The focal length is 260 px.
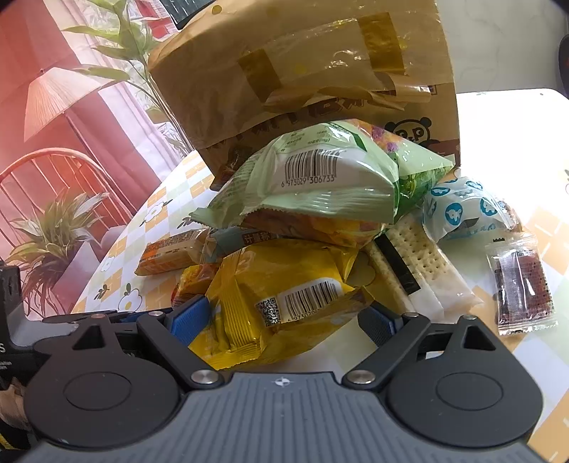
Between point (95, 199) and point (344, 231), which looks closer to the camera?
point (344, 231)

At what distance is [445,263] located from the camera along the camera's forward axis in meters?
0.156

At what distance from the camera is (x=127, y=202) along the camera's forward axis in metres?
0.568

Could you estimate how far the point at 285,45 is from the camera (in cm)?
18.5

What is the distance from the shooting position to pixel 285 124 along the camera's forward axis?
0.246 meters

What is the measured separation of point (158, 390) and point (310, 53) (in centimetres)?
24.1

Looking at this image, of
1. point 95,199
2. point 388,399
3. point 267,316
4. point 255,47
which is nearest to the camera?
point 388,399

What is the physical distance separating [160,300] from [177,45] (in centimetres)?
28.9

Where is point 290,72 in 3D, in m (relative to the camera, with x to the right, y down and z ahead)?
(0.006, -0.145, 0.204)

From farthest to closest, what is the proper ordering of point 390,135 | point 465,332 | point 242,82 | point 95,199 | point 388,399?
1. point 95,199
2. point 242,82
3. point 390,135
4. point 465,332
5. point 388,399

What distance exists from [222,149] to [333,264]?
212mm

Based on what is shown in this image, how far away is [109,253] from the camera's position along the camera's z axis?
469 mm

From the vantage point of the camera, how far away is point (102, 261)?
465mm

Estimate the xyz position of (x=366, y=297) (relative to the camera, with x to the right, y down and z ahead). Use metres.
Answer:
(0.039, 0.028, 0.119)

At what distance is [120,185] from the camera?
0.548 metres

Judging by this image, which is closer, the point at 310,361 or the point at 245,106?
the point at 310,361

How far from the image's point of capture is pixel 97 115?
18.54 inches

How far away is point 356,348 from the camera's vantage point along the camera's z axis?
0.542 ft

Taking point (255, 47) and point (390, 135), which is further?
point (255, 47)

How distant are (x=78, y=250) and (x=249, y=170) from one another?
0.528 m

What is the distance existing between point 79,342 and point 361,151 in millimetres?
138

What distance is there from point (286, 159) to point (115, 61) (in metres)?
0.710

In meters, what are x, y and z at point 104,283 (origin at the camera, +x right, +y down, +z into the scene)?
(-0.323, 0.083, 0.395)
